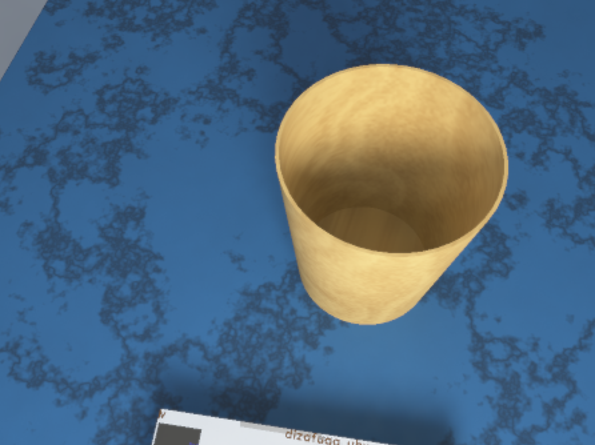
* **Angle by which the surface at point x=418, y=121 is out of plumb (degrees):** 6
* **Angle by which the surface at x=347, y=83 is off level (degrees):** 84
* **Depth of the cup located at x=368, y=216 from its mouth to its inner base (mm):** 106
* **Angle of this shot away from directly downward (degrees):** 29
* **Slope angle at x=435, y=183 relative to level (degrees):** 84
